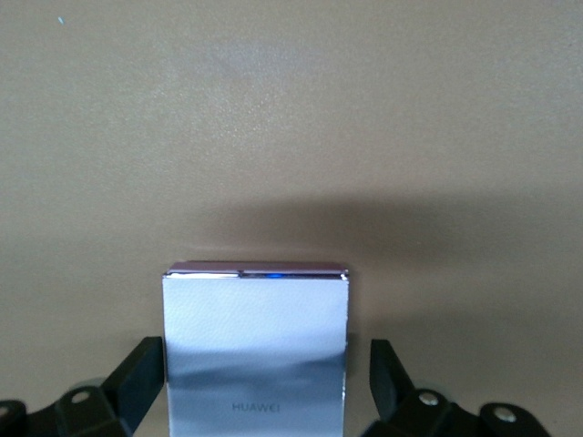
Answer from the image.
The 3D distance between pixel 320,45 and pixel 359,35 comes to 16 mm.
The vector from pixel 523,106 to pixel 57,100 has a length of 193 mm.
Pixel 491,381 appears at a camera distance of 159 mm.
From the viewpoint of this photo, pixel 359,35 is 140 mm away.
